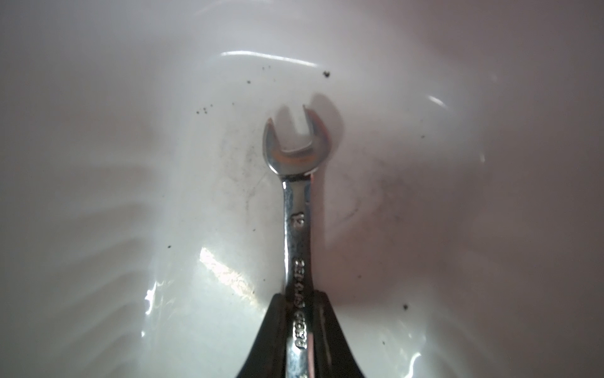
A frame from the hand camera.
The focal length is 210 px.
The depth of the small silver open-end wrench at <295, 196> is 88 millimetres.
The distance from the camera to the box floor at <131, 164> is 89 millimetres.
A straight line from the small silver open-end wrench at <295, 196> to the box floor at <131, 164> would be 71 millimetres long.
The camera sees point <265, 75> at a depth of 84 millimetres.
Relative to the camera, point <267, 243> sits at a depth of 97 millimetres.
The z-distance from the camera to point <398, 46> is 78 millimetres.
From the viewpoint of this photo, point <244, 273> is 100 millimetres away.
